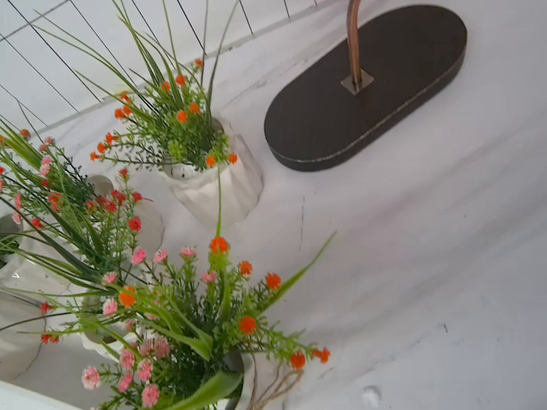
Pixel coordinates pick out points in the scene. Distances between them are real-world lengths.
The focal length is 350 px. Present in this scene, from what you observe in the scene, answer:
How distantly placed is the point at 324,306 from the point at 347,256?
0.047 meters

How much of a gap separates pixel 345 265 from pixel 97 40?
0.482 metres

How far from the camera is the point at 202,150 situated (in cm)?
28.9

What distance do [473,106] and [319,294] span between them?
0.704ft

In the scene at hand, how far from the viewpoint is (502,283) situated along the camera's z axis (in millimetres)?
273

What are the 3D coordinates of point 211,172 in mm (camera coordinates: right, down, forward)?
(-58, -26, 318)

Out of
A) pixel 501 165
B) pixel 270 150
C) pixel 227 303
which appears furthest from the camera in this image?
pixel 270 150

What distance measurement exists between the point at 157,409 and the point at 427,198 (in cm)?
26.7

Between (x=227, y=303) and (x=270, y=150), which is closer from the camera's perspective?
(x=227, y=303)

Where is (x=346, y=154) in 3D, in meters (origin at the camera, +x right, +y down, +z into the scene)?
(0.069, -0.044, 0.359)

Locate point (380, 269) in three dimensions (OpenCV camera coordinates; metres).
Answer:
(0.088, 0.052, 0.305)

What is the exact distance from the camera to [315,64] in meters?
0.422

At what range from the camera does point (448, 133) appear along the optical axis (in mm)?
348

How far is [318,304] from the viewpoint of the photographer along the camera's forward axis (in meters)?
0.307

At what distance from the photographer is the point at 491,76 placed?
36.3 centimetres

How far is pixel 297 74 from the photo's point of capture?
1.499 feet

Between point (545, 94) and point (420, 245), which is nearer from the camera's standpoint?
point (420, 245)

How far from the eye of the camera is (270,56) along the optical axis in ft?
1.608

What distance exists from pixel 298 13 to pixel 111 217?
40.0 centimetres

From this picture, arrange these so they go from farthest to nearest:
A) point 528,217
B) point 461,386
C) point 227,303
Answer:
point 528,217, point 461,386, point 227,303

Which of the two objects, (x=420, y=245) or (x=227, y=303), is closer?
(x=227, y=303)

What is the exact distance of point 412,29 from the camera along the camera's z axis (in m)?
0.399

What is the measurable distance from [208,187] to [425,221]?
0.191 metres
